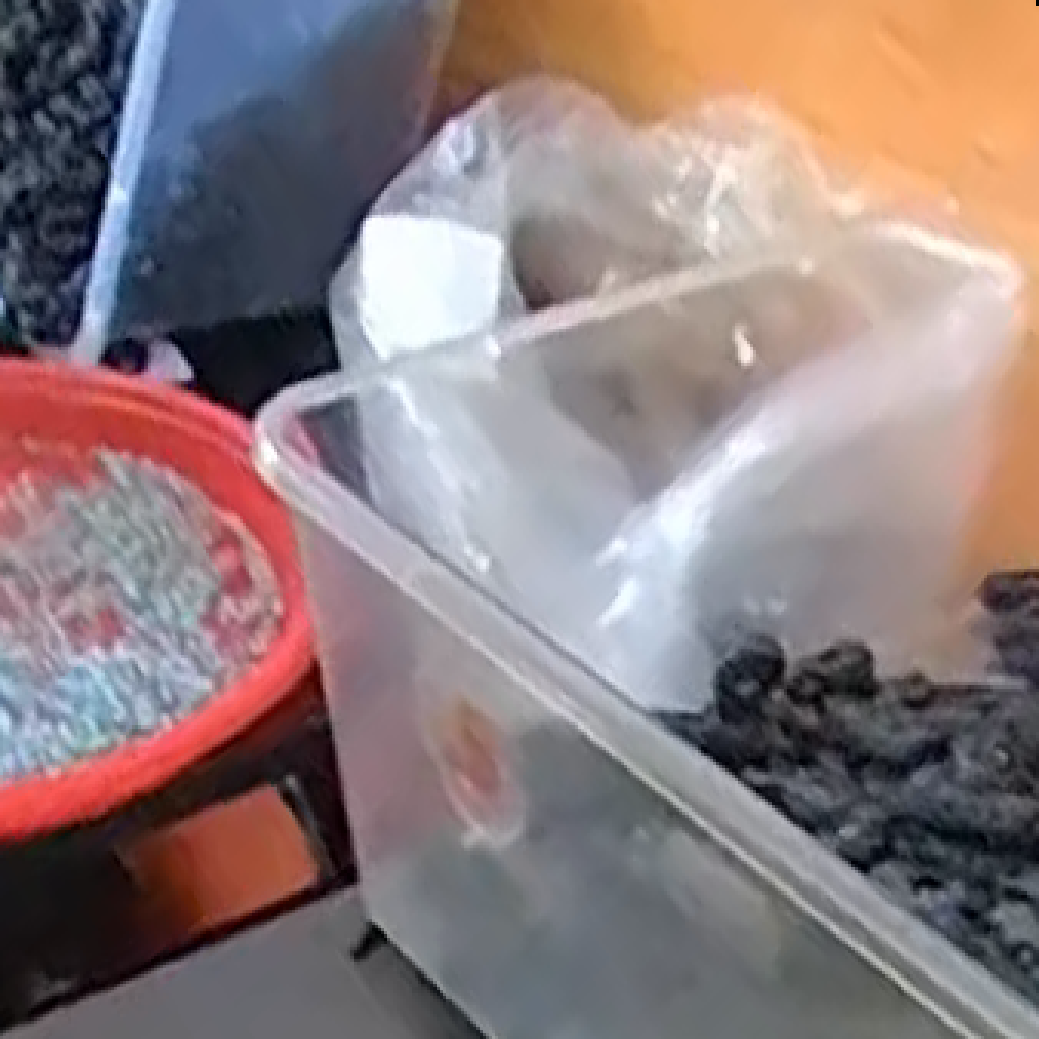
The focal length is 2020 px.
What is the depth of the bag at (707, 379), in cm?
63.3
